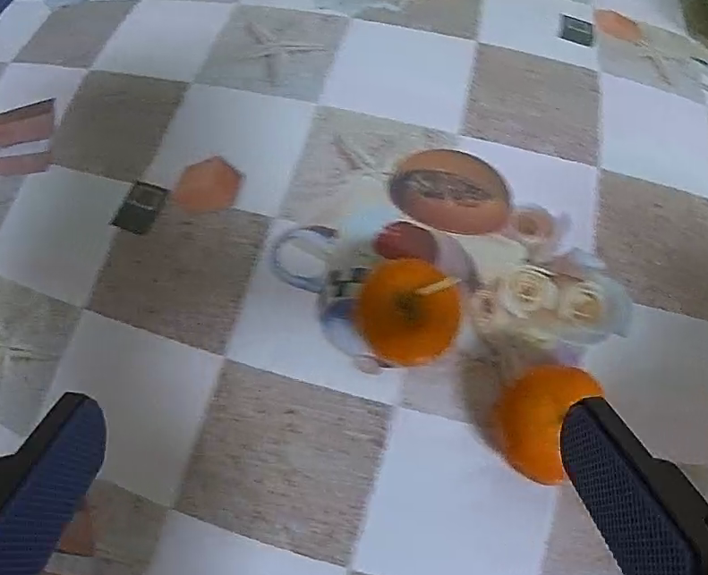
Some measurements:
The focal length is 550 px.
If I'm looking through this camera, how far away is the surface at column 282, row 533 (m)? It's roughly 0.179m from the lens.
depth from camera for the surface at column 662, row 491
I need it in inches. The depth is 3.0in.
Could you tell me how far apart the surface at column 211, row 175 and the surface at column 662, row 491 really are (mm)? Straight line: 211mm.
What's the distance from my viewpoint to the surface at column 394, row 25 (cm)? Close to 26.4cm.
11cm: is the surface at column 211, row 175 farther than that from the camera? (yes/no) Yes
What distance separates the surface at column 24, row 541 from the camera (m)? 0.070m or so.
